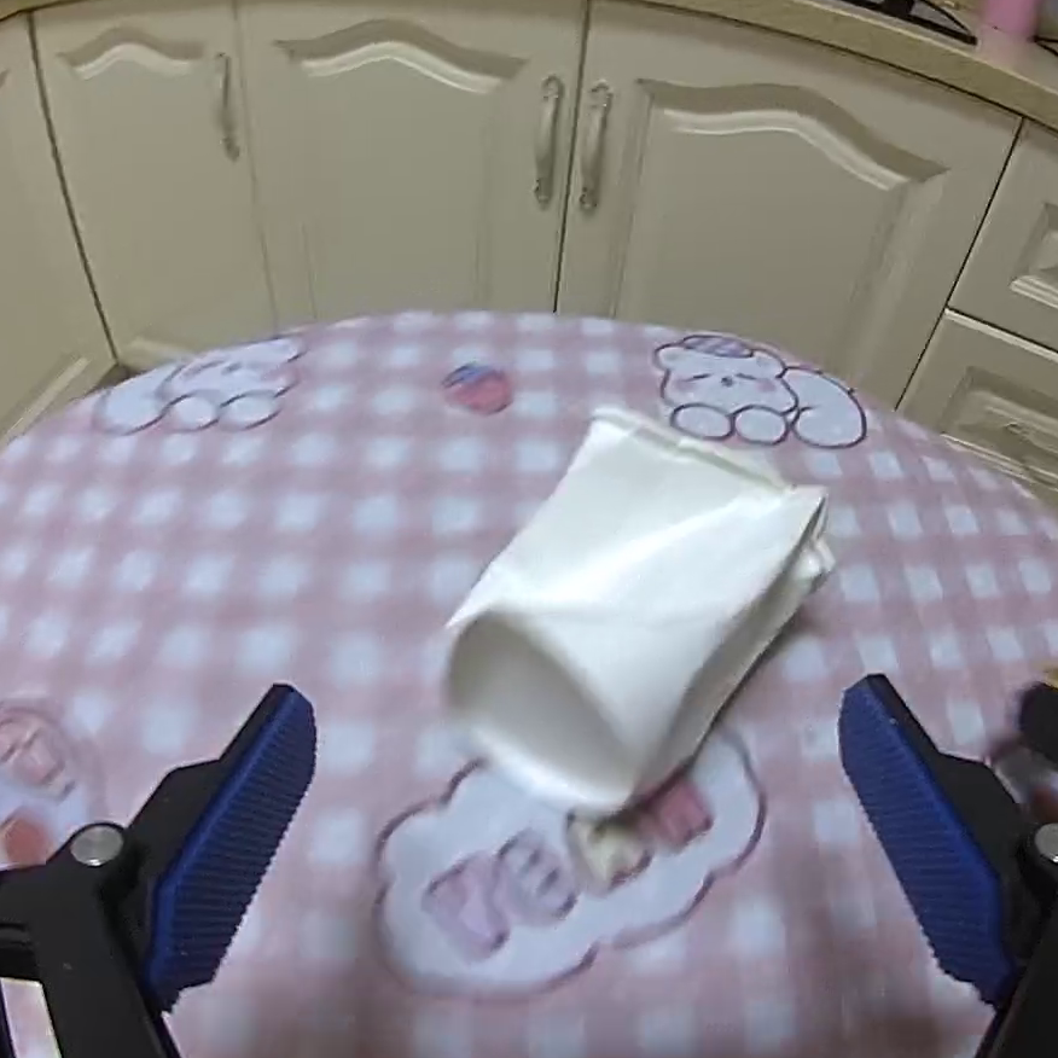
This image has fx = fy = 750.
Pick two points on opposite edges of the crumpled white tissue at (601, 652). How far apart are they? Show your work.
True size ≈ 9.5 cm
Edge pixels: (515, 784), (734, 452)
Apparent size = √((734 - 515)² + (784 - 452)²) = 398 px
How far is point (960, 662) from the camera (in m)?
0.197
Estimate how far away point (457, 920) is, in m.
0.142
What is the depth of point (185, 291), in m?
0.960
